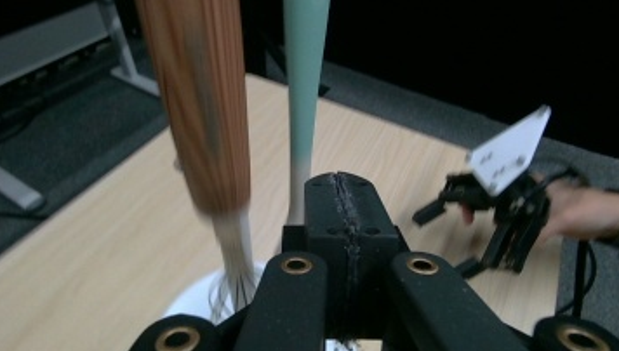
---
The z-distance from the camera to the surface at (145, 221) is 19 in.
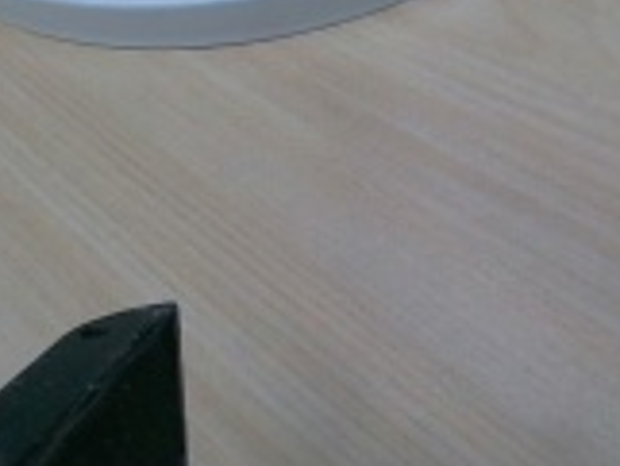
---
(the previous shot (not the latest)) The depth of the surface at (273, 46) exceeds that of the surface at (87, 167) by 12 in.
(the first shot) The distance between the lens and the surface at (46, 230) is 19 in.
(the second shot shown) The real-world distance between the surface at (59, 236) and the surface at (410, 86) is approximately 3 in.
